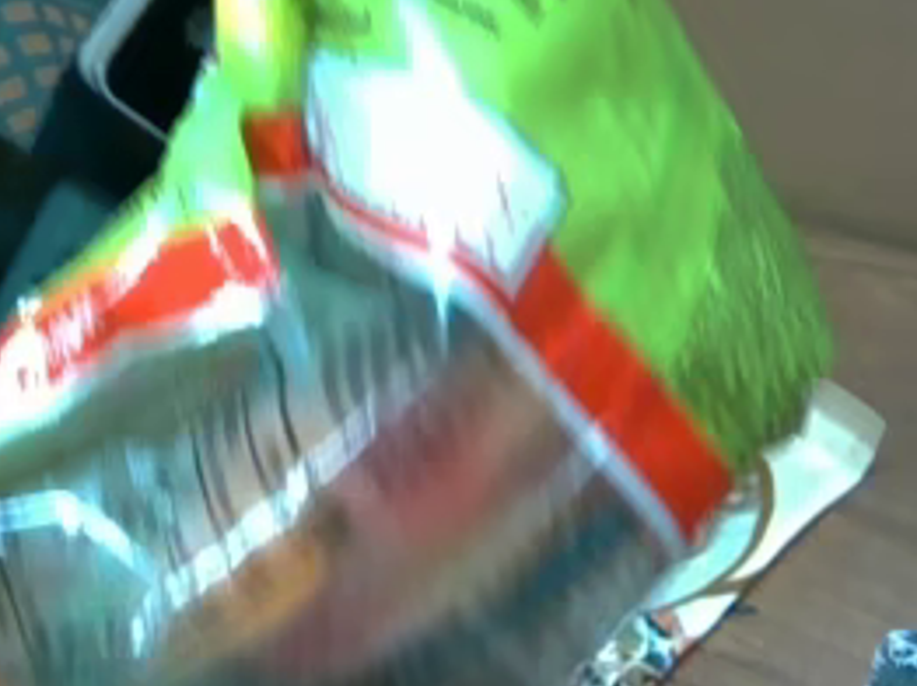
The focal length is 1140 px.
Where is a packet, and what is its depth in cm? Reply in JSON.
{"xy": [341, 442], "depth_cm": 9.7}
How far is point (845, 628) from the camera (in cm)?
49.1
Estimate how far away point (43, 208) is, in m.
0.183
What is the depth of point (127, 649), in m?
0.105
